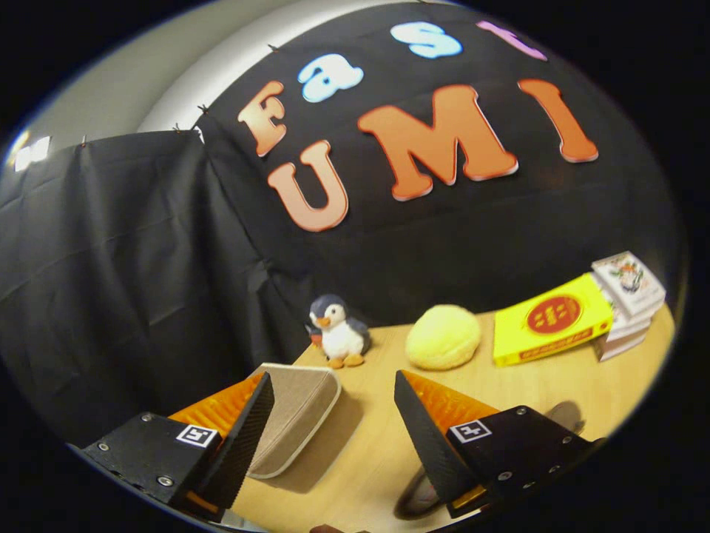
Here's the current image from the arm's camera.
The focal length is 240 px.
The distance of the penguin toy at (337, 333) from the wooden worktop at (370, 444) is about thirty-five centimetres.
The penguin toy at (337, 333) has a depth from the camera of sixty-three centimetres.
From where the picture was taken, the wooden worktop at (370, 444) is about thirty-three centimetres away.
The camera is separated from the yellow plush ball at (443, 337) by forty-six centimetres.
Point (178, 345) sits seventy-one centimetres from the camera.
